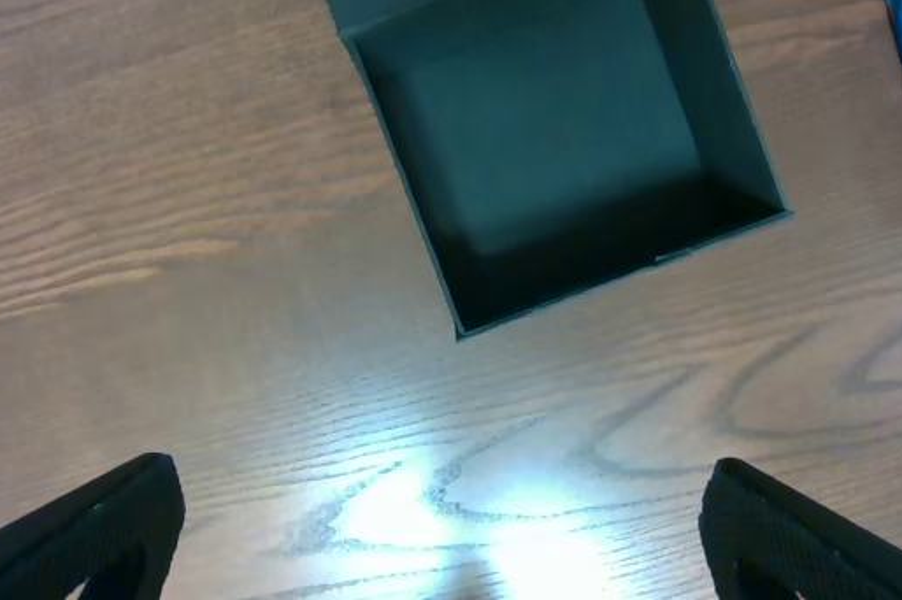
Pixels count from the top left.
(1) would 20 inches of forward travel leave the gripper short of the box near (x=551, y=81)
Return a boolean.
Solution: false
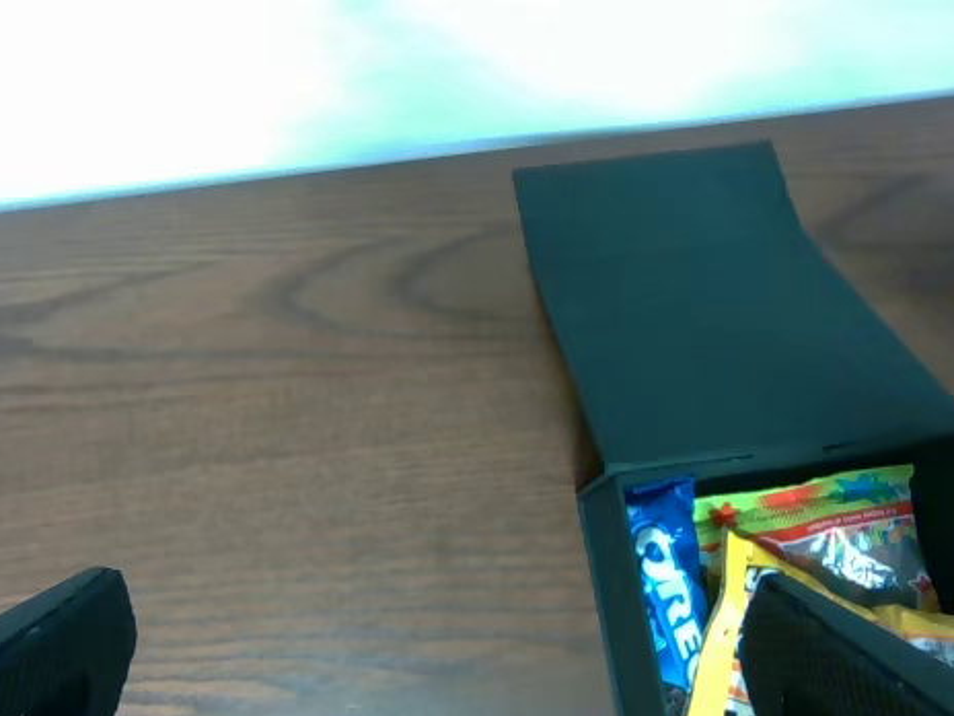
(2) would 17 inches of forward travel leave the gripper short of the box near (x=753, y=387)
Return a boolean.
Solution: false
